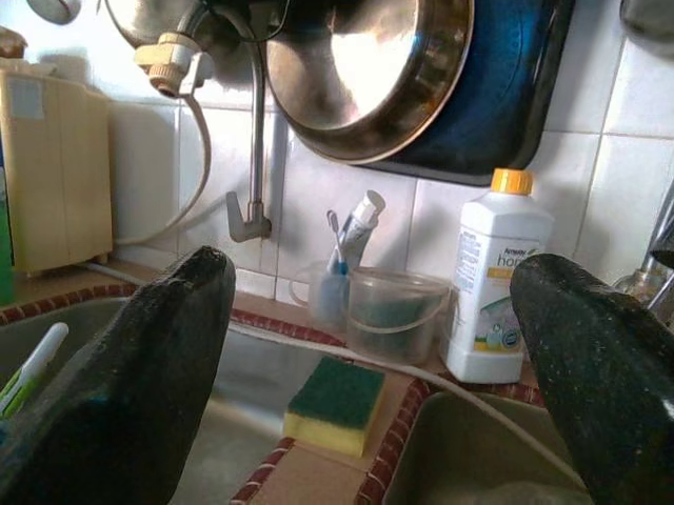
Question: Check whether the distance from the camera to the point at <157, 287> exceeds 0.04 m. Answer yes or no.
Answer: yes

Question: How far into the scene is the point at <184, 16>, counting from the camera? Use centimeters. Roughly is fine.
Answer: Around 44 cm.

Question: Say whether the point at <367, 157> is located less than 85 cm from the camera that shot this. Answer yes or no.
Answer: yes

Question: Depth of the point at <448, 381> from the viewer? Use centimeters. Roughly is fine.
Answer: Somewhere near 45 cm.

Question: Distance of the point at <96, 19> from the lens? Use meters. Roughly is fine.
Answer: The depth is 0.70 m.

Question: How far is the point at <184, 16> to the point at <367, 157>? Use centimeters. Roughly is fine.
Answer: Close to 25 cm.

